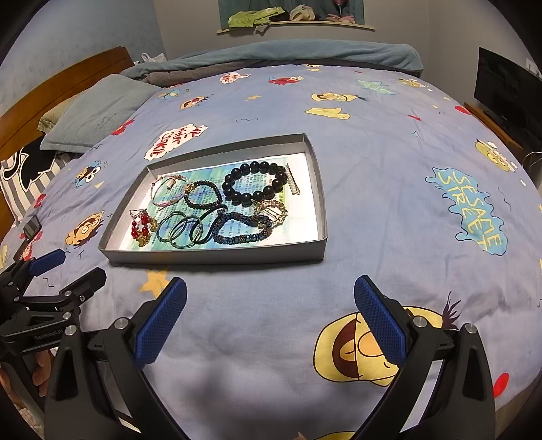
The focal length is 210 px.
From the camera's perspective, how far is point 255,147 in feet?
1.007

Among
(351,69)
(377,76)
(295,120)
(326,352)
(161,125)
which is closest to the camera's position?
(326,352)

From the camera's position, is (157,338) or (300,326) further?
(300,326)

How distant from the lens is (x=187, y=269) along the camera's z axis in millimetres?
213

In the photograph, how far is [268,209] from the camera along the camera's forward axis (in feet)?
0.810

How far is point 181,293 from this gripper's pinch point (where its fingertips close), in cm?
5.6

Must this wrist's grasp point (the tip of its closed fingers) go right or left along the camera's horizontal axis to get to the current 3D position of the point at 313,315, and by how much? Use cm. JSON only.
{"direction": "right", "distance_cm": 3.8}

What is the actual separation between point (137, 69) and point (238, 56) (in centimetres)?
72.3

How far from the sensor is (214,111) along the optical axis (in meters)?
0.520

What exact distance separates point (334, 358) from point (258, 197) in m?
0.197

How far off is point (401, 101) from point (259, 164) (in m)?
0.511

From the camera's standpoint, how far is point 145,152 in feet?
1.416

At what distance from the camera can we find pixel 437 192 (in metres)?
0.219

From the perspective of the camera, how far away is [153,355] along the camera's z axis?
0.193ft

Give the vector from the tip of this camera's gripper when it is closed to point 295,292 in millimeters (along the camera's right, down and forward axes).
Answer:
(24, 27, 49)

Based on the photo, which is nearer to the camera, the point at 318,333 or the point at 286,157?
the point at 318,333

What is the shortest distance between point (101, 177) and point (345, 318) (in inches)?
23.36

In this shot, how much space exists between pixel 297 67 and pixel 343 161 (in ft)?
2.808

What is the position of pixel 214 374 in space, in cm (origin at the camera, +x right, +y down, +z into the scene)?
(-5.2, 15.0, 16.0)

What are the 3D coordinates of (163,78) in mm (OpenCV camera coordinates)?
(-632, -869, 921)

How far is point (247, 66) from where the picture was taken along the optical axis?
892 mm

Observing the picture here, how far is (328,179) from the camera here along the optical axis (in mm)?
263

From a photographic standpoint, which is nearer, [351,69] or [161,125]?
[161,125]

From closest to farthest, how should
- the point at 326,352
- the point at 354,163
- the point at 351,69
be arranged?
the point at 326,352 < the point at 354,163 < the point at 351,69

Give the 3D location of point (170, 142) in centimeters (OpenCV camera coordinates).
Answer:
(-23.4, -19.0, 43.4)

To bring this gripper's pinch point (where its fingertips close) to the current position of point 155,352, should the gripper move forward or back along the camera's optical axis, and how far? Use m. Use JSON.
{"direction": "back", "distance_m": 0.068}

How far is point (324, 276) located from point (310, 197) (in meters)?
0.103
